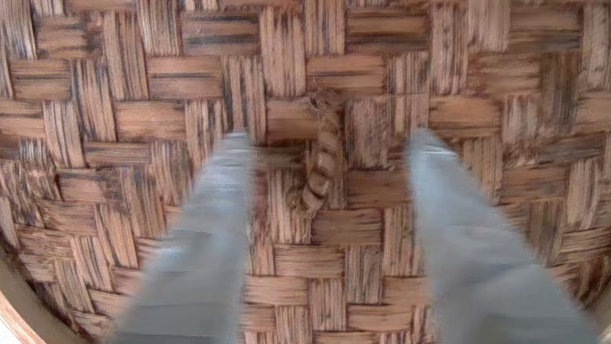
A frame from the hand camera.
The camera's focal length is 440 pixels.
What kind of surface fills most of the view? It's a woven surface made of flat strips that look like bamboo.
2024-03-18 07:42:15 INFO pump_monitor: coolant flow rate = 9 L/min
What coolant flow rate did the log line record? 9 L/min
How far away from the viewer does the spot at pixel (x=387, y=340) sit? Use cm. Close to 18.2 centimetres.
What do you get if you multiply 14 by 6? 84
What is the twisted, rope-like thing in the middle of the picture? It looks like a small braided loop, probably a handle.
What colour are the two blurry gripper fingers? The gripper fingers are a bluish grey.
